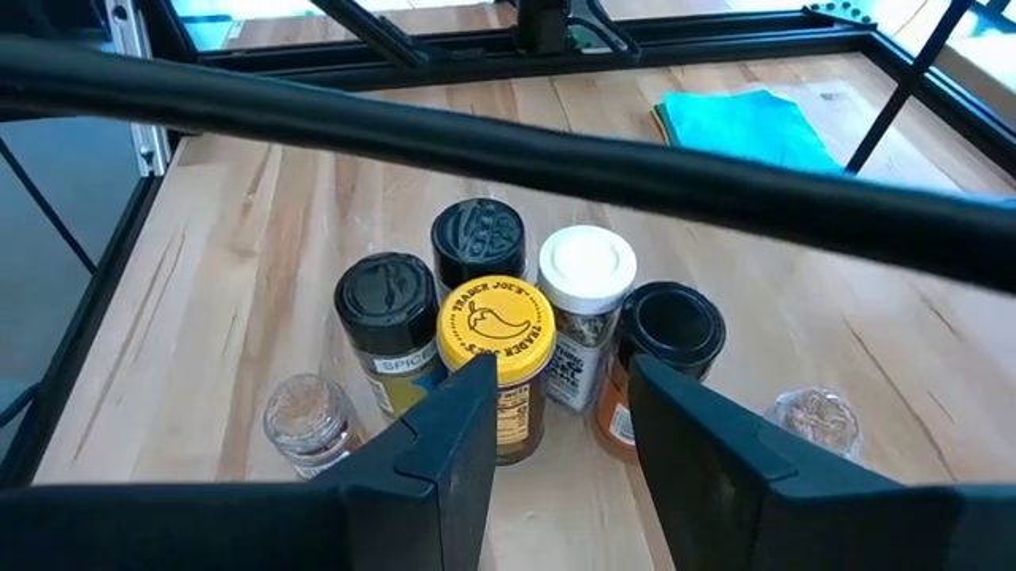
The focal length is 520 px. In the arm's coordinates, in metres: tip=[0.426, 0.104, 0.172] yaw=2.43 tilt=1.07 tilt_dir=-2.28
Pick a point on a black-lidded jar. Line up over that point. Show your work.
Black-lidded jar: pixel (478, 230)
Where the gripper would land: below the image
Offset right in the image ≈ -0.029 m
Offset up in the image ≈ 0.119 m
Image right, in the arm's axes = (cos(yaw), sin(yaw)) = (cos(2.43), sin(2.43)) = (-0.757, 0.653)
Image up, in the arm's axes = (-sin(yaw), cos(yaw)) = (-0.653, -0.757)
Move = offset right * image right + offset up * image up = -0.029 * (-0.757, 0.653) + 0.119 * (-0.653, -0.757) = (-0.056, -0.109) m
Goal = tip + move = (0.426, 0.104) + (-0.056, -0.109) = (0.370, -0.005) m
Length of the move = sqrt((-0.056)^2 + (-0.109)^2) = 0.123 m
Lined up to begin with (within 0.02 m)? 0.123 >= 0.02, so no
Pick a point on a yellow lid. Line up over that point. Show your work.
Yellow lid: pixel (496, 318)
Where the gripper would land: below the image
Offset right in the image ≈ -0.020 m
Offset up in the image ≈ 0.072 m
Image right, in the arm's axes = (cos(yaw), sin(yaw)) = (cos(2.43), sin(2.43)) = (-0.757, 0.653)
Image up, in the arm's axes = (-sin(yaw), cos(yaw)) = (-0.653, -0.757)
Move = offset right * image right + offset up * image up = -0.020 * (-0.757, 0.653) + 0.072 * (-0.653, -0.757) = (-0.032, -0.068) m
Goal = tip + move = (0.426, 0.104) + (-0.032, -0.068) = (0.394, 0.036) m
Length of the move = sqrt((-0.032)^2 + (-0.068)^2) = 0.075 m
Lined up to begin with (within 0.02 m)? 0.075 >= 0.02, so no
